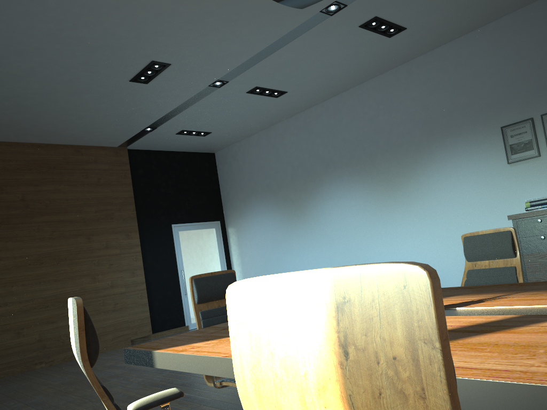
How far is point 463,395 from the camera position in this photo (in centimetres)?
113

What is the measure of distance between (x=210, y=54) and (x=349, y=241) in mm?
3833

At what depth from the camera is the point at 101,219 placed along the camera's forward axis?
28.2ft

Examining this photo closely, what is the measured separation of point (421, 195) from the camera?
22.8 feet

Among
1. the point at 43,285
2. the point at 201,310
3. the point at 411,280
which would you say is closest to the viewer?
the point at 411,280

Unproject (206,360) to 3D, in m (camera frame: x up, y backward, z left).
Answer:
(-0.55, -1.94, 0.27)

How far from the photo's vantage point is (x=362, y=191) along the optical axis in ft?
25.3

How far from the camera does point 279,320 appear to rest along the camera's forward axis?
72 centimetres

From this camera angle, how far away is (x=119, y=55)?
5400 millimetres

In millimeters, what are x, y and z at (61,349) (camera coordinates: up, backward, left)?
(-2023, -7807, 3494)

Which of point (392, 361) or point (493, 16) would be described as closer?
point (392, 361)

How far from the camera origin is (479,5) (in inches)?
218

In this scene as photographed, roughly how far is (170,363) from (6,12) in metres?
3.83

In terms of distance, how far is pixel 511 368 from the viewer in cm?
115

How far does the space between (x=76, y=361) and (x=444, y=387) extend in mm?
8146

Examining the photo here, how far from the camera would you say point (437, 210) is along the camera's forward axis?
677 cm

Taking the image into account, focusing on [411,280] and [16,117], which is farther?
[16,117]

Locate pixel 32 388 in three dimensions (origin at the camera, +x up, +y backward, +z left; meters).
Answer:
(-2.05, -6.00, 3.06)

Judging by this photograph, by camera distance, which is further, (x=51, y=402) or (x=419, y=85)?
(x=419, y=85)

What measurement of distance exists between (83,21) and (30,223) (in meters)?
4.31

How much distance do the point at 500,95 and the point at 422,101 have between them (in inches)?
43.3

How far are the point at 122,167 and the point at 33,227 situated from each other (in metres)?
1.97

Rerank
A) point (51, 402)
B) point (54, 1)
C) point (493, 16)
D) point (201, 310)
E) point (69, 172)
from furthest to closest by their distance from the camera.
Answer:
point (69, 172) → point (493, 16) → point (51, 402) → point (54, 1) → point (201, 310)
